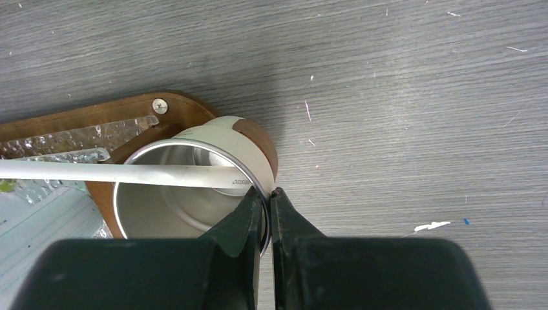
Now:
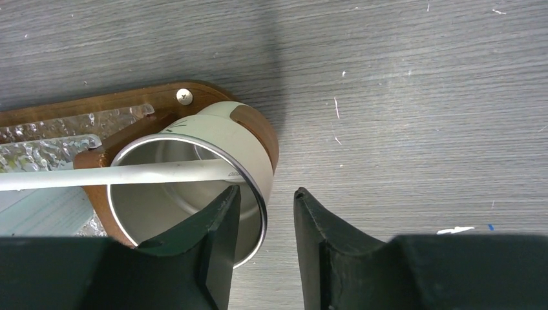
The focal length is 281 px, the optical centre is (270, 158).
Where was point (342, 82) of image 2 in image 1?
[311, 86]
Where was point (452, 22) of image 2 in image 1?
[411, 25]
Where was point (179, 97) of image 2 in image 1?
[155, 107]
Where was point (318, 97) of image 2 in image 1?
[290, 101]
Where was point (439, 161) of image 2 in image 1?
[410, 158]
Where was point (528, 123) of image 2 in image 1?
[492, 119]
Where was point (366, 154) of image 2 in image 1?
[339, 155]
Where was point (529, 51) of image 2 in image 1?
[486, 51]
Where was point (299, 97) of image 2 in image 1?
[271, 102]
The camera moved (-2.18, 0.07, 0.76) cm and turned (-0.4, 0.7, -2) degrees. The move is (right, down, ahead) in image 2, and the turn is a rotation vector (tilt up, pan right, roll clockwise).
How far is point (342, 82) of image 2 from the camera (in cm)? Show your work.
Match in image 1: (311, 86)
Lens distortion: small
Corrected for the turn = (311, 86) rotated by (0.4, -0.7, 2) degrees = (310, 85)
Disparity in x = 310 - 342 = -32 px
Pixels from centre = 310 - 270 = 40 px
Depth = (focal length * move right - pixels from centre * move ahead) / disparity = (281 * (-2.18) - 40 * 0.76) / (-32) = (-612.58 - 30.4) / (-32) = -642.98 / (-32) = 20.1 cm
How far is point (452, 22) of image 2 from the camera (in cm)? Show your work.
Match in image 1: (411, 25)
Lens distortion: small
Corrected for the turn = (411, 25) rotated by (0.4, -0.7, 2) degrees = (412, 28)
Disparity in x = 412 - 452 = -40 px
Pixels from centre = 412 - 270 = 142 px
Depth = (focal length * move right - pixels from centre * move ahead) / disparity = (281 * (-2.18) - 142 * 0.76) / (-40) = (-612.58 - 107.92) / (-40) = -720.5 / (-40) = 18.0 cm
